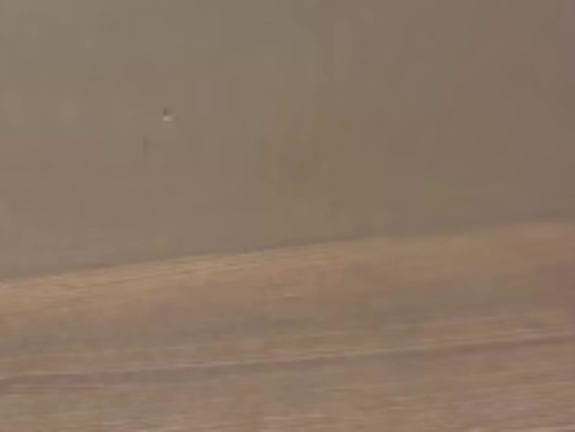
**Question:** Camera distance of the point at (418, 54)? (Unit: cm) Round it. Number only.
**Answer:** 61

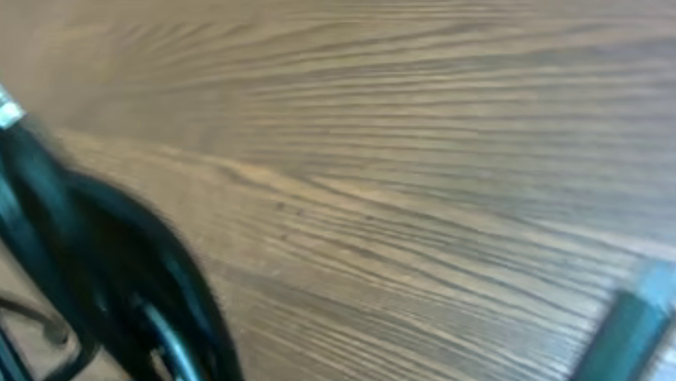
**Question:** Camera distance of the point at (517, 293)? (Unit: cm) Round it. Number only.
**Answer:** 32

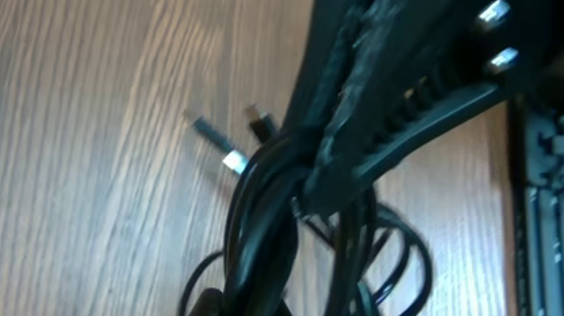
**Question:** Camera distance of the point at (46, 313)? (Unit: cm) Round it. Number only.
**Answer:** 32

